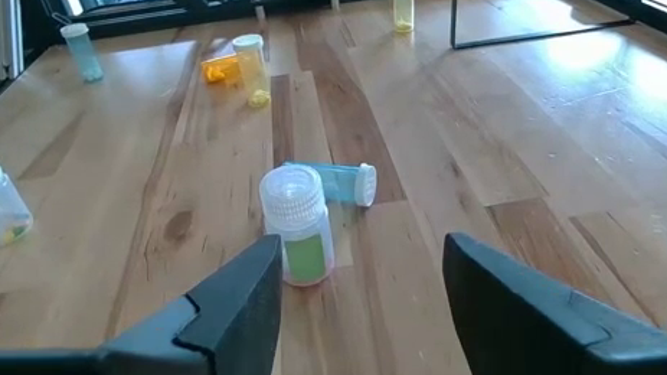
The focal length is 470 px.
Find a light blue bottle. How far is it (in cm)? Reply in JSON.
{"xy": [75, 32], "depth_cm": 52.4}
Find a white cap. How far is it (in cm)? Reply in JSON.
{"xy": [293, 199], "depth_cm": 22.6}
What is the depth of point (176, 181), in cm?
35.5
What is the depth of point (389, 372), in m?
0.211
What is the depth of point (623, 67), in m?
0.426
